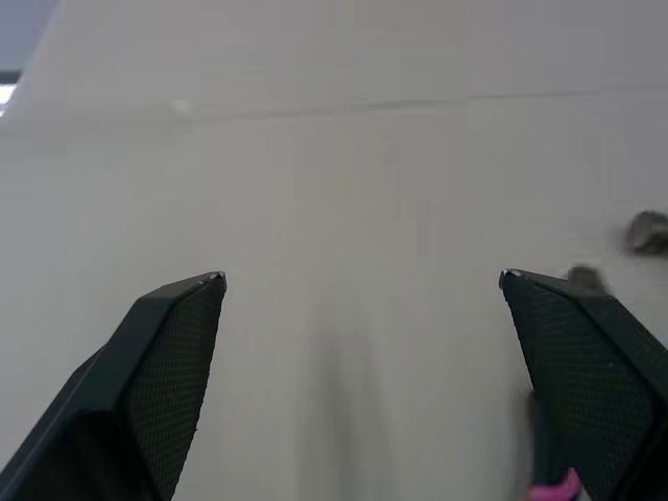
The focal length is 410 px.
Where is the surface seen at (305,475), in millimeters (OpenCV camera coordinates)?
(-8, 84, 152)

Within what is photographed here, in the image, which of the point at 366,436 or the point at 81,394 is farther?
the point at 366,436

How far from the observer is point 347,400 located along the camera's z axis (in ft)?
0.551

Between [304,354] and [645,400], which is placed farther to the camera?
[304,354]

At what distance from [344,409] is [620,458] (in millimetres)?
116

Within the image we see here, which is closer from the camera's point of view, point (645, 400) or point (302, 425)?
point (645, 400)

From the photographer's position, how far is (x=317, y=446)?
15.9cm

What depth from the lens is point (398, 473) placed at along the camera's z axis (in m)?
0.152

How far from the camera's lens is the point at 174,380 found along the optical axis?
2.79 inches

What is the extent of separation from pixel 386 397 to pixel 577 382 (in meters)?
0.105

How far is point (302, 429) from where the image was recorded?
0.162 metres

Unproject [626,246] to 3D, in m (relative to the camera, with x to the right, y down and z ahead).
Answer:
(0.143, -0.002, 0.191)

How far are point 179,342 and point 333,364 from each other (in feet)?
0.368

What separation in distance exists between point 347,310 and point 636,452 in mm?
134

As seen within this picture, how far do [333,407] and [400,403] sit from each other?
0.027 m

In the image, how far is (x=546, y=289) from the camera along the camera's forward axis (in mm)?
82

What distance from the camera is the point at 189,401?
78mm

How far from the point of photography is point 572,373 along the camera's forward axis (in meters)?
0.073

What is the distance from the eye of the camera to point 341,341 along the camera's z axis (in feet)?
0.593

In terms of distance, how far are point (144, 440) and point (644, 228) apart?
0.702ft

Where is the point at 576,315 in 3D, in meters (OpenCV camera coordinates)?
(0.044, 0.011, 0.071)
